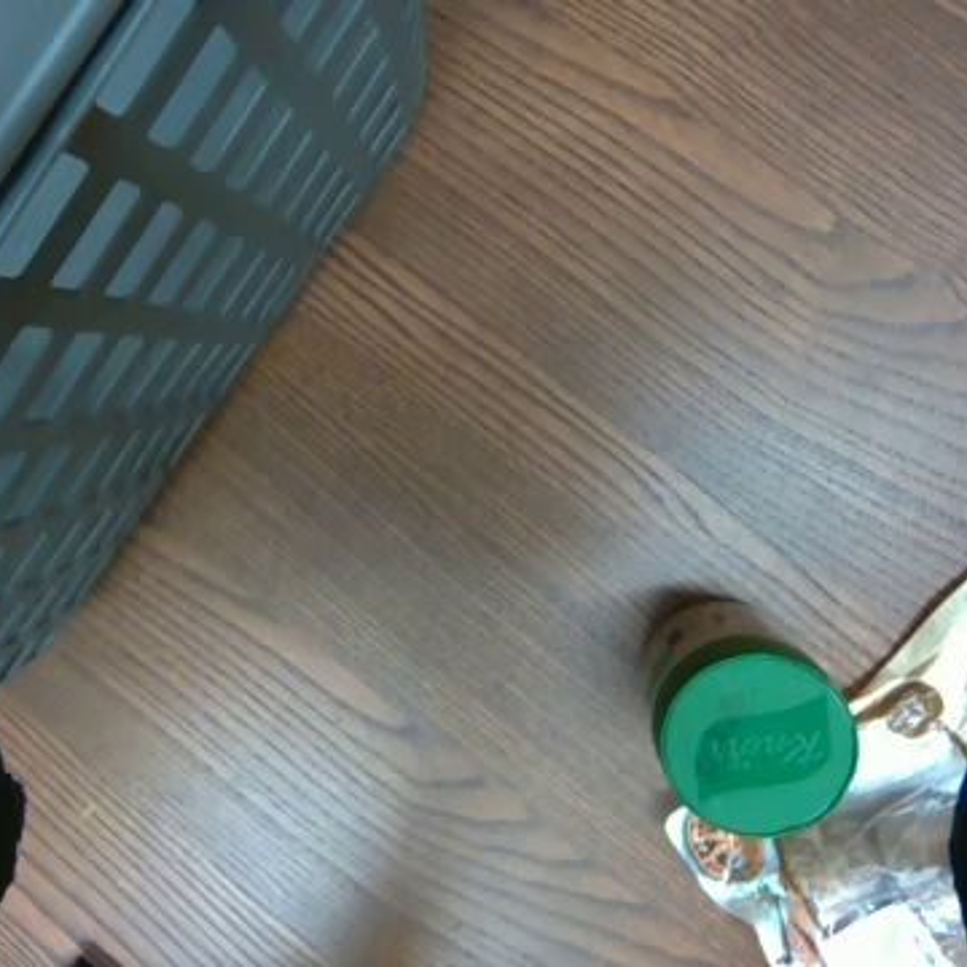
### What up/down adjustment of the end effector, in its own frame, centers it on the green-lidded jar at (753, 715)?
13.1 cm down.

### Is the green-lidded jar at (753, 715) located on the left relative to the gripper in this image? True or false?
false

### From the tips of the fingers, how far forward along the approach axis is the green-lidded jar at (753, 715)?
16.5 cm.

